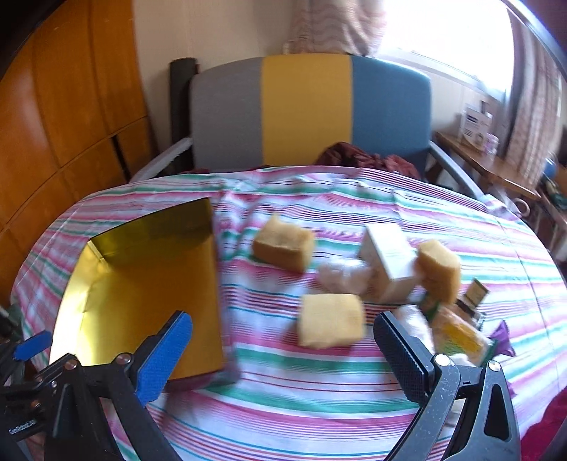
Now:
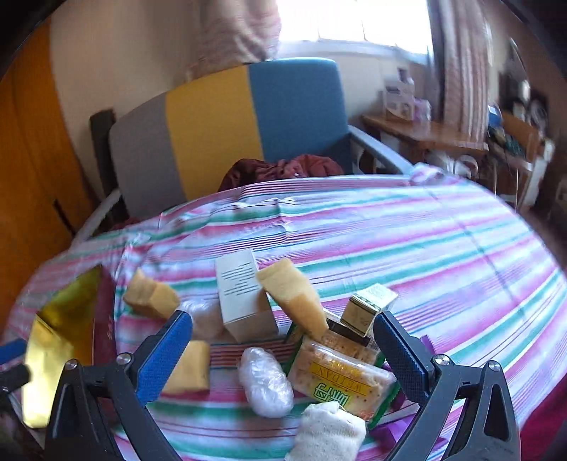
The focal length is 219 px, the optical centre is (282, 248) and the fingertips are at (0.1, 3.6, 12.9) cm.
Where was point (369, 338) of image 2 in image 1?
[474, 312]
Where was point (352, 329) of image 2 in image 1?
[467, 303]
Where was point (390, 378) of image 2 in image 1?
[489, 341]
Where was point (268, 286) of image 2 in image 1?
[433, 255]
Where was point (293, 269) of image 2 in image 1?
[444, 247]
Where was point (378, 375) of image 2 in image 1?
[483, 338]
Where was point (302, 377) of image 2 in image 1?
[435, 335]
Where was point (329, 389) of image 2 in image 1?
[454, 346]
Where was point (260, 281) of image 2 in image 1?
[422, 250]
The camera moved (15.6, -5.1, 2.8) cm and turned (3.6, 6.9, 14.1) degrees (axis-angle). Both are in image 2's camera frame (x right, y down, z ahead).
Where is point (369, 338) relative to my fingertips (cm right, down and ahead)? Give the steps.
In image 1: (474, 312)
Lens distortion: too large to triangulate
Depth by eye ≈ 18.8 cm
Right of the camera ≈ 8.4 cm
Down from the camera ≈ 8.8 cm
From the fingertips = (right, down, depth) - fingertips = (8.4, 8.8, 18.8) - (0.1, 3.6, 12.9) = (8.3, 5.2, 5.9) cm
Between the fingers? no
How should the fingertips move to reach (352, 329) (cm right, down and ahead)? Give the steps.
In image 1: (467, 303)
Lens distortion: too large to triangulate
Depth by eye ≈ 18.7 cm
Right of the camera ≈ 6.6 cm
Down from the camera ≈ 7.6 cm
From the fingertips = (right, down, depth) - fingertips = (6.6, 7.6, 18.7) - (0.1, 3.6, 12.9) = (6.5, 4.0, 5.8) cm
Between the fingers? no
